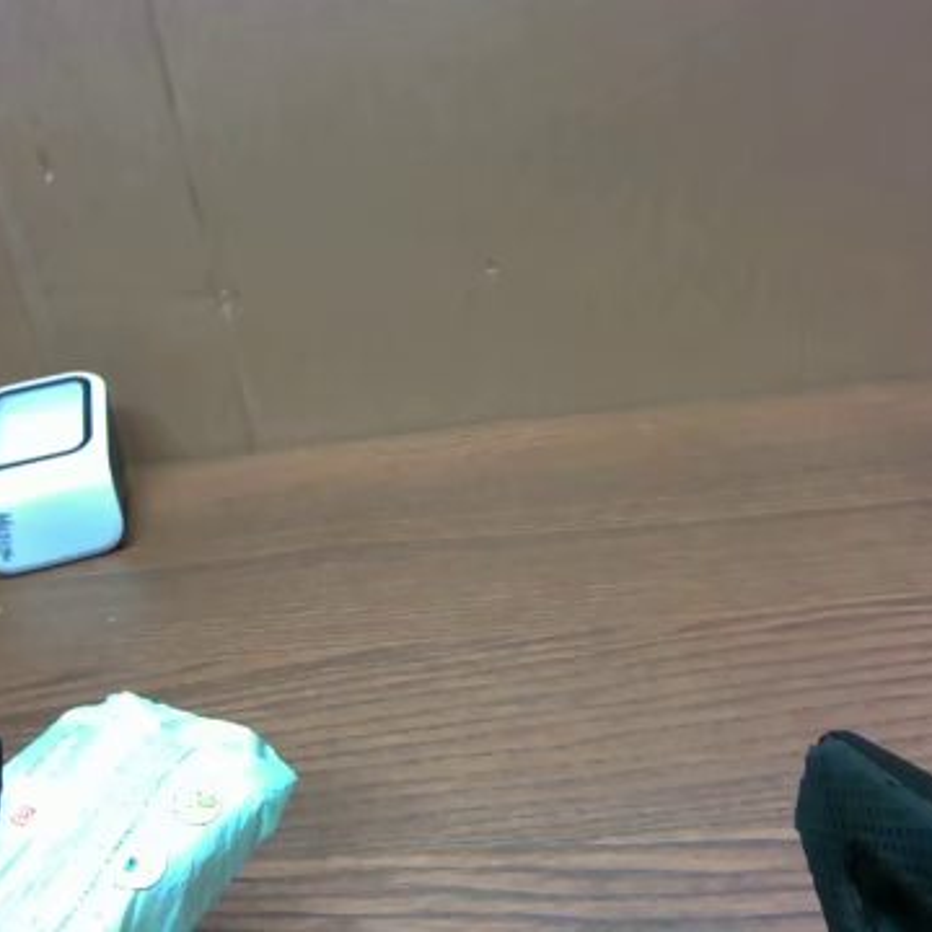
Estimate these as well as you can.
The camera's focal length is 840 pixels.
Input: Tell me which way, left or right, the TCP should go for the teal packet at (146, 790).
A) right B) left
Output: B
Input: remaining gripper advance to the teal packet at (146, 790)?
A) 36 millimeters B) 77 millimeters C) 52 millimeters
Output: B
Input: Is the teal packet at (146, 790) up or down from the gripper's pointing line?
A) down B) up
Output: A
